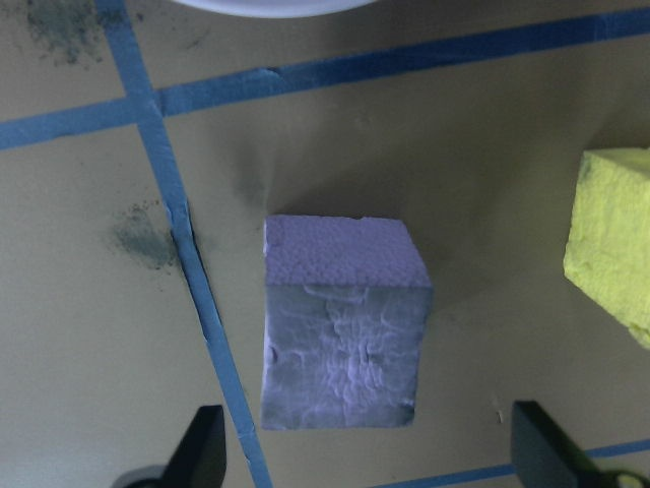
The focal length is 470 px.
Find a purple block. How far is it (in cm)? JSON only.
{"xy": [340, 325], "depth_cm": 15.7}
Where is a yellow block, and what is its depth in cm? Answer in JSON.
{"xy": [615, 239], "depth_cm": 18.2}
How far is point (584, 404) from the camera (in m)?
0.261
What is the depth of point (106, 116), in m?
0.179
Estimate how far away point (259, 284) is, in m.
0.215
